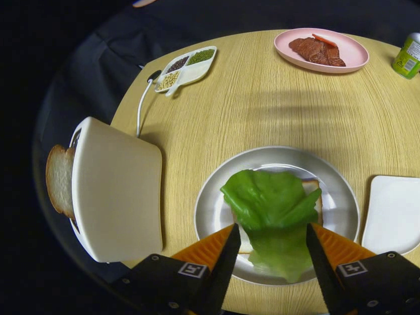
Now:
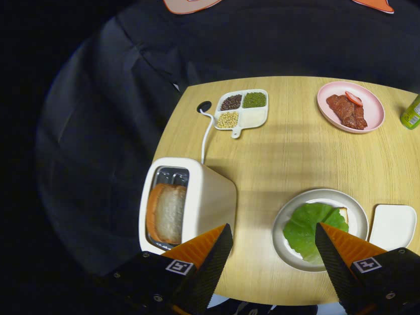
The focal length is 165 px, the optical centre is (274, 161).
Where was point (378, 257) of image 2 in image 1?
on the gripper
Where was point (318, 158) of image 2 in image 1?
[273, 106]
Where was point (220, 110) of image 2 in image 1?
[164, 74]
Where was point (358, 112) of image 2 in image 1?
[332, 52]
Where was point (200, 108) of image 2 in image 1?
[150, 79]
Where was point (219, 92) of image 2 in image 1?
[170, 59]
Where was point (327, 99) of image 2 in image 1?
[290, 43]
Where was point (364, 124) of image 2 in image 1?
[341, 64]
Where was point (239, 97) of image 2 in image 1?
[186, 58]
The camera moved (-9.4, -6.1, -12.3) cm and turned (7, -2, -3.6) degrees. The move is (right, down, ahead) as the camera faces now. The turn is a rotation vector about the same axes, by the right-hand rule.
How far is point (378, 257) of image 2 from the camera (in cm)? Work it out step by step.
In image 1: it moves with the camera, so can't triangulate
Depth ≈ 6.5 cm
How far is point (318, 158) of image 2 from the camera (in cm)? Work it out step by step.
In image 1: (273, 106)
Lens distortion: too large to triangulate
Depth ≈ 38.3 cm
